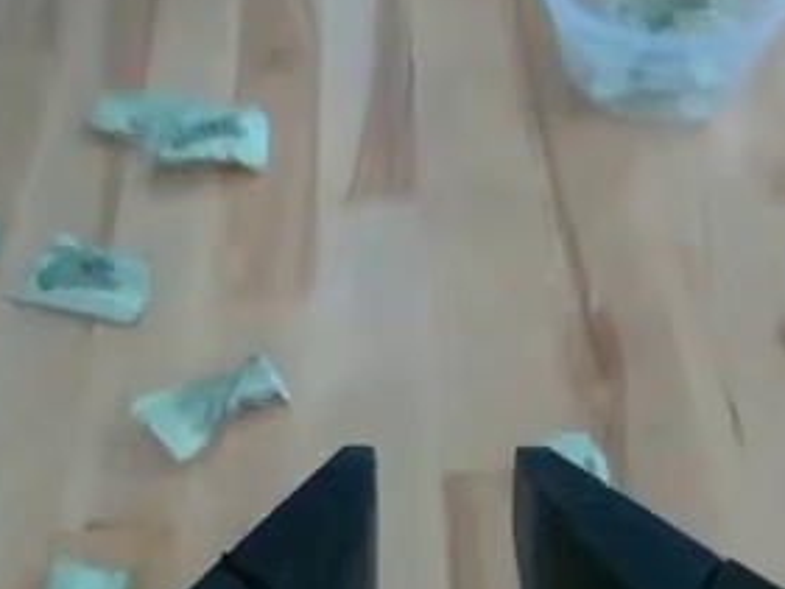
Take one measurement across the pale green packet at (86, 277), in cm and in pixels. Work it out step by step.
Actual size ~ 4.9 cm
Endpoints: (35, 266), (150, 292)
Size in pixels = sqrt((150 - 35)**2 + (292 - 266)**2) = 118 px
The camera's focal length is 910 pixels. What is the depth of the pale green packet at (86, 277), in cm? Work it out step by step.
Distance from the camera = focal length * actual size / size in pixels = 910 * 4.9 / 118 = 37.8 cm
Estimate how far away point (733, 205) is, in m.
0.362
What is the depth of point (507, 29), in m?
0.440
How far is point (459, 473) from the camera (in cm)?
30.3
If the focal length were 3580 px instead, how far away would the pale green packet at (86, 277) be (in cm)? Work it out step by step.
Distance from the camera = focal length * actual size / size in pixels = 3580 * 4.9 / 118 = 148.7 cm
